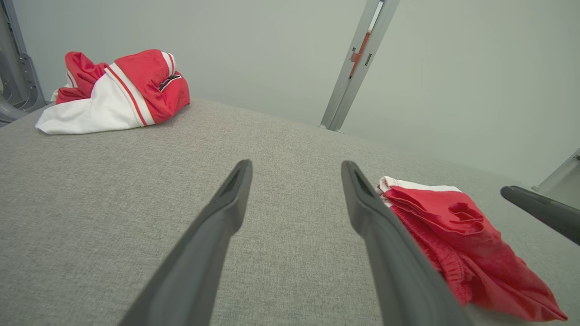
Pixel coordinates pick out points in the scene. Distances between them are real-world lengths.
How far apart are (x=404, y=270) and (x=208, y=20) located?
72.3cm

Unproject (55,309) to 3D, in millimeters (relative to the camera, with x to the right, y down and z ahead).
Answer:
(-157, 104, 133)

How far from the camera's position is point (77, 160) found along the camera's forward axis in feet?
0.749

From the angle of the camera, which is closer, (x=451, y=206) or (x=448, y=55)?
(x=451, y=206)

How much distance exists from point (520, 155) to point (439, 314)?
1166 millimetres

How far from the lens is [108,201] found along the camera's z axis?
0.201 meters

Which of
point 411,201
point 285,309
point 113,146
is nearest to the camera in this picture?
point 285,309

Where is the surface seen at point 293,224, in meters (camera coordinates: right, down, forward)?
(0.003, 0.074, 0.232)

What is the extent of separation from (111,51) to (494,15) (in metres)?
1.107

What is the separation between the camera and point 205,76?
687mm

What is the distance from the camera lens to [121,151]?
25.3cm

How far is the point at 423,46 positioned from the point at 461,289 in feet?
2.161

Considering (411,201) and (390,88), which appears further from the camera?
(390,88)

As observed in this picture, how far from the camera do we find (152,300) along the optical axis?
0.167 ft

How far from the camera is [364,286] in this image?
199 millimetres

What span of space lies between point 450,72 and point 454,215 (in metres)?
0.635

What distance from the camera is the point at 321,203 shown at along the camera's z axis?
265 mm

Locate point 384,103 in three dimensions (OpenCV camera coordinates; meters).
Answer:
(0.308, -0.168, 0.727)

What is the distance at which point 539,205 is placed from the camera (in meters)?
0.163

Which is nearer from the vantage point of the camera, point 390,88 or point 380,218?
point 380,218

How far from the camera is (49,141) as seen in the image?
9.56 inches

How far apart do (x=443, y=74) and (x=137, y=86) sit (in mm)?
791

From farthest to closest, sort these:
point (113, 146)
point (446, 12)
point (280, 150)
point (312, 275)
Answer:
point (446, 12), point (280, 150), point (113, 146), point (312, 275)
